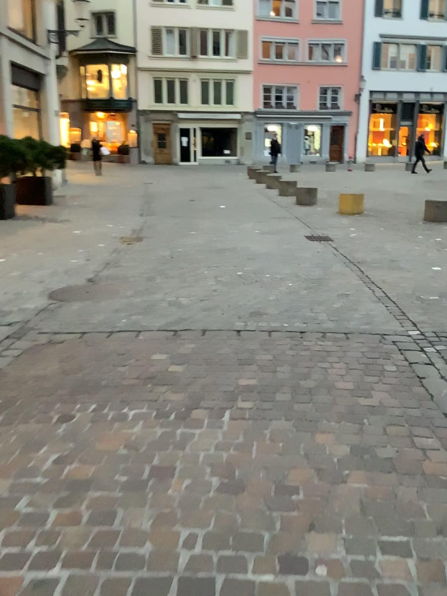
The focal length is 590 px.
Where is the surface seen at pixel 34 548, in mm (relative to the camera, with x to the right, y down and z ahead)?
(-637, 843, 2054)

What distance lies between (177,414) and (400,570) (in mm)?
1428

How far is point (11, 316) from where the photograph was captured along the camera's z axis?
4873mm

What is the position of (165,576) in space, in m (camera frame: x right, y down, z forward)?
(-0.18, 0.87, 1.89)

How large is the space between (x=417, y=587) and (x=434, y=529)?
1.09 feet

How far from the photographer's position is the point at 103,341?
4277 millimetres

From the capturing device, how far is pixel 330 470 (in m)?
2.52

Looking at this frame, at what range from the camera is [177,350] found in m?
4.05

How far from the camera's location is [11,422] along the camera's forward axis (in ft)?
10.1

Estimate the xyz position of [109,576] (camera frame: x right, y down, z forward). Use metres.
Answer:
(-0.35, 0.87, 1.90)

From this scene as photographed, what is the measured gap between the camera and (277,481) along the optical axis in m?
2.43

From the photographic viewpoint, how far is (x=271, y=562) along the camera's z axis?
195 cm

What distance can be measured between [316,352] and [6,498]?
2211 mm

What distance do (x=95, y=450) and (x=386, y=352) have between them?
2119mm

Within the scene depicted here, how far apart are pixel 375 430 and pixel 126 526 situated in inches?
51.4

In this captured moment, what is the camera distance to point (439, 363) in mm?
3784

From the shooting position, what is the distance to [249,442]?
2756mm
